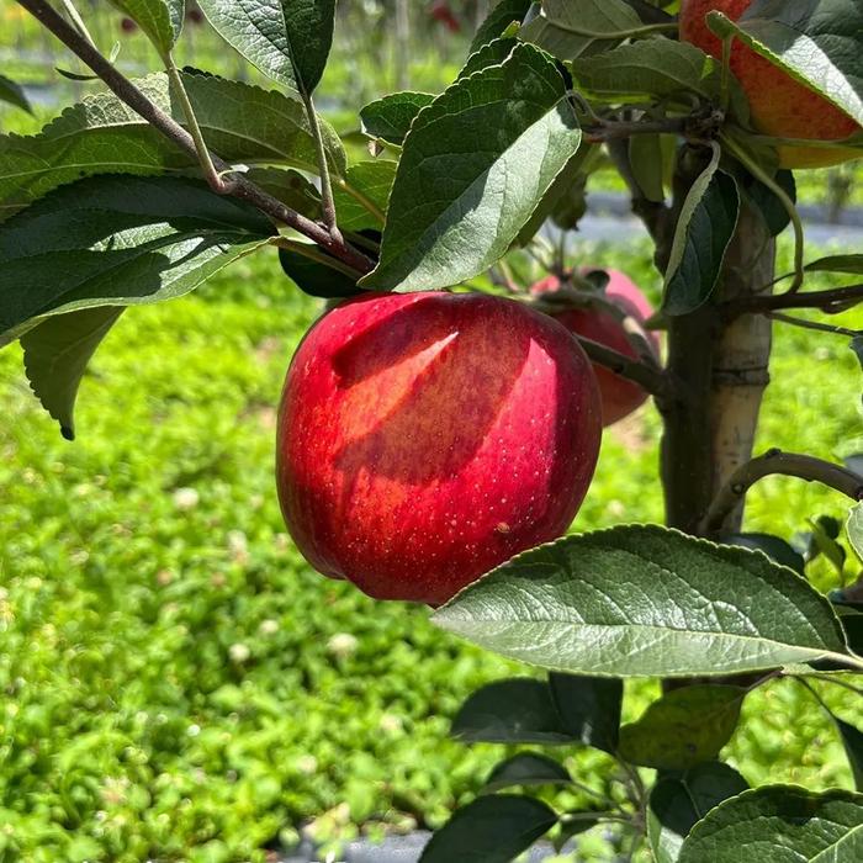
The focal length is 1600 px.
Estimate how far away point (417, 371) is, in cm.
39.8
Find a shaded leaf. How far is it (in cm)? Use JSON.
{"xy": [644, 607], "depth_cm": 33.6}
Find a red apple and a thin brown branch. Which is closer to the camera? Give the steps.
Red apple: pixel (432, 440), depth: about 39.7 cm
Thin brown branch: pixel (629, 368), depth: about 46.8 cm
Depths: 39.7 < 46.8
Answer: red apple
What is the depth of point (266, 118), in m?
0.39
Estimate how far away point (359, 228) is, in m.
0.42
